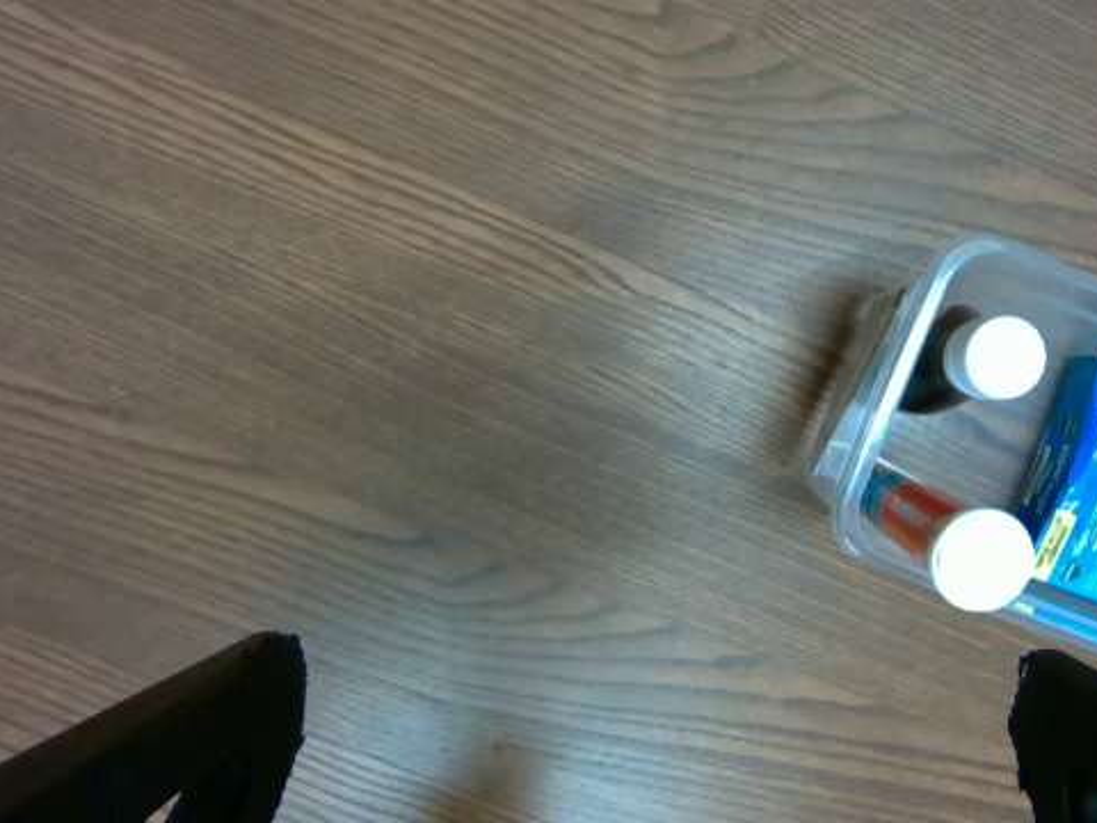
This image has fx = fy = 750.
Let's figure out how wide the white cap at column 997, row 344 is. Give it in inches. I'd put it at 1.3 inches.
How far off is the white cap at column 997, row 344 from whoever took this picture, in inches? I'd estimate 10.2 inches.
